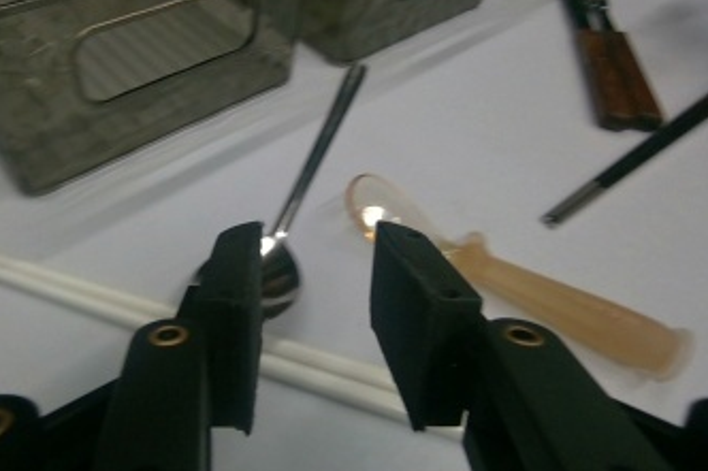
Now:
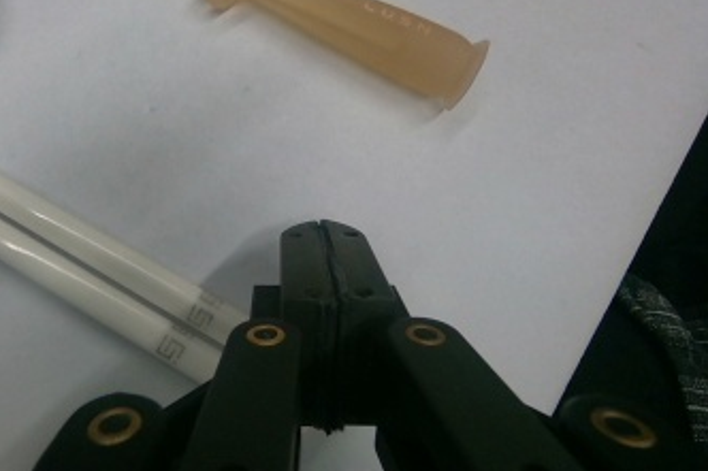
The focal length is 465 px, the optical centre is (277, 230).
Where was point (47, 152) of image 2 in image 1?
[345, 399]
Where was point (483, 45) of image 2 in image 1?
[683, 333]
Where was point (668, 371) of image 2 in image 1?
out of view
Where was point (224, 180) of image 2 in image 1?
hidden
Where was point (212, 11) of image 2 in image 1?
hidden
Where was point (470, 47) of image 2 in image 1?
[671, 334]
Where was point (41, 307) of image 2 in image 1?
out of view
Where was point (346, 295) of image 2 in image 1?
on the gripper
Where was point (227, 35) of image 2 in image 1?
hidden
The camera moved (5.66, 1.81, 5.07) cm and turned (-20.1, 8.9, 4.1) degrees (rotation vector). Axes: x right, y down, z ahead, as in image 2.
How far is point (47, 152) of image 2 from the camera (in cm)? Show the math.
In image 1: (345, 399)
Lens distortion: small
Without the rotation = (345, 399) rotated by (20.1, -8.9, -4.1) degrees = (275, 226)
Disparity in x = 275 - 47 = 228 px
Pixels from centre = 275 - 277 = -2 px
Depth = (focal length · move right - pixels from centre · move ahead) / disparity = (465 · 5.66 - (-2) · 5.07) / 228 = (2631.9 - (-10.14)) / 228 = 2642.04 / 228 = 11.6 cm
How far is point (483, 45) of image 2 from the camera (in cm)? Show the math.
In image 1: (683, 333)
Lens distortion: small
Without the rotation = (683, 333) rotated by (20.1, -8.9, -4.1) degrees = (569, 142)
Disparity in y = 142 - 45 = 97 px
Pixels from centre = 142 - 230 = -88 px
Depth = (focal length · move down - pixels from centre · move ahead) / disparity = (465 · 1.81 - (-88) · 5.07) / 97 = (841.65 - (-446.16)) / 97 = 1287.81 / 97 = 13.3 cm
